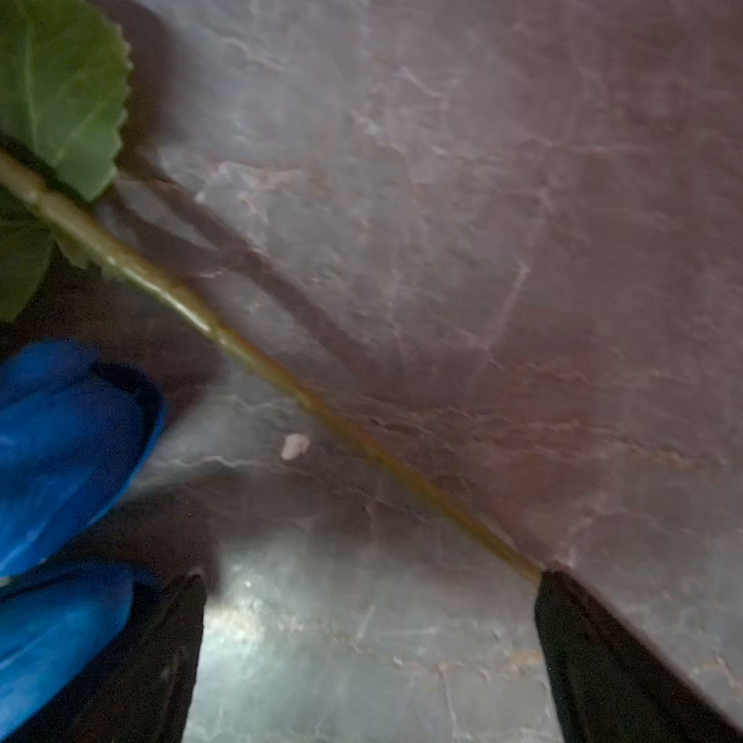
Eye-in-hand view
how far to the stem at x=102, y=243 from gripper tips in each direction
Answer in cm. Left by 4.9 centimeters, up by 7.2 centimeters, forward by 1.5 centimeters
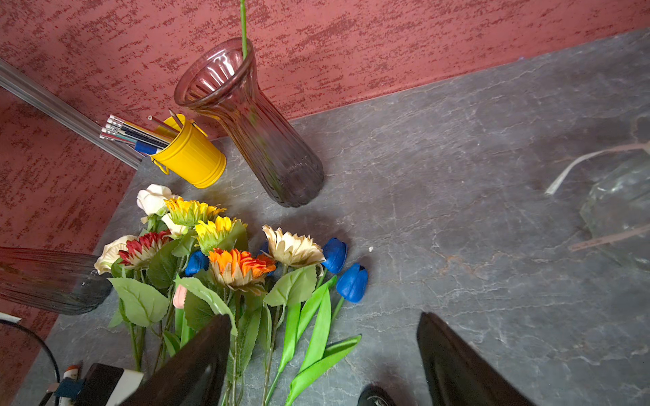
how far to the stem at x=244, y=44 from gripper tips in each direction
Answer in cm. Left by 7.6 centimeters, up by 11.4 centimeters, forward by 19.9 centimeters
